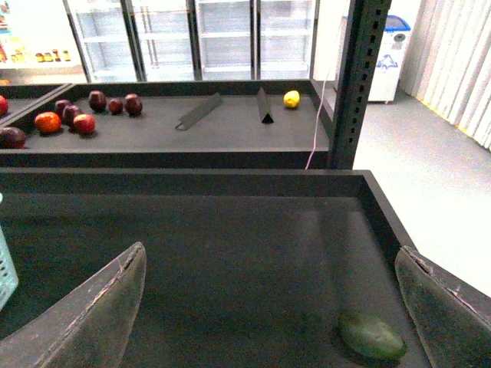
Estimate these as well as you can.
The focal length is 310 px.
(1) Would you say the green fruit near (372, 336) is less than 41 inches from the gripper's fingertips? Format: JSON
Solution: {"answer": true}
